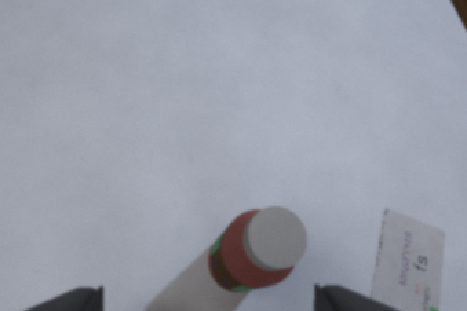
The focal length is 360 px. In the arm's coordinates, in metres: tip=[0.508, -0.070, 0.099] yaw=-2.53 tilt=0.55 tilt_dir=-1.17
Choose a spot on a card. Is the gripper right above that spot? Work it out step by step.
Card: pixel (409, 266)
Where the gripper would land: (178, 304)
Gap right in the picture ≈ 0.183 m
Gap up in the picture ≈ 0.027 m
Picture right, in the arm's axes = (cos(yaw), sin(yaw)) = (cos(-2.53), sin(-2.53)) = (-0.819, -0.574)
Picture up, in the arm's axes = (-sin(yaw), cos(yaw)) = (0.574, -0.819)
Move = gap right × picture right + gap up × picture up = 0.183 × (-0.819, -0.574) + 0.027 × (0.574, -0.819) = (-0.134, -0.127) m
New position = tip + move = (0.508, -0.070) + (-0.134, -0.127) = (0.374, -0.197) m
Distance to move = √((-0.134)² + (-0.127)²) = 0.185 m
Lined up (within 0.02 m)? 0.185 ≥ 0.02, so no
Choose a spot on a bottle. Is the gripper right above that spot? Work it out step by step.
Bottle: pixel (258, 245)
Where the gripper would land: (178, 304)
Gap right in the picture ≈ 0.032 m
Gap up in the picture ≈ 0.025 m
Picture right, in the arm's axes = (cos(yaw), sin(yaw)) = (cos(-2.53), sin(-2.53)) = (-0.819, -0.574)
Picture up, in the arm's axes = (-sin(yaw), cos(yaw)) = (0.574, -0.819)
Move = gap right × picture right + gap up × picture up = 0.032 × (-0.819, -0.574) + 0.025 × (0.574, -0.819) = (-0.012, -0.039) m
New position = tip + move = (0.508, -0.070) + (-0.012, -0.039) = (0.496, -0.109) m
Distance to move = √((-0.012)² + (-0.039)²) = 0.041 m
Lined up (within 0.02 m)? 0.041 ≥ 0.02, so no
